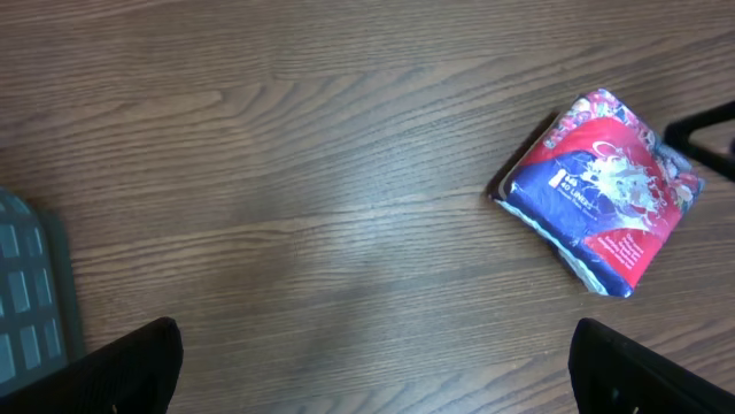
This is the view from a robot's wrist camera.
For a 30 centimetres opening, is the red-and-blue packet narrow enough?
Yes.
Along the viewing direction, how far away is the red-and-blue packet?
29.6 centimetres.
